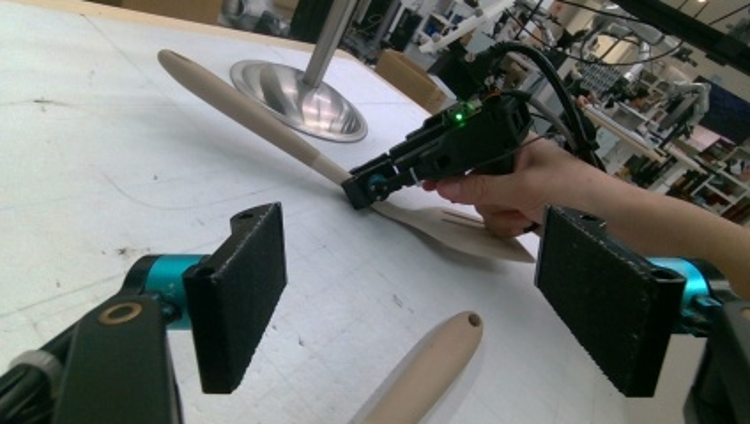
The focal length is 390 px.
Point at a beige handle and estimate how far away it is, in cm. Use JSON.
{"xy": [197, 78], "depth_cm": 24.5}
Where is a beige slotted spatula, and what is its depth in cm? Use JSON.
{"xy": [448, 225], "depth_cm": 31.6}
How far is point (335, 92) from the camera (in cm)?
42.6
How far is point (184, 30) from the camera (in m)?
0.387
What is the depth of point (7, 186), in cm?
16.7
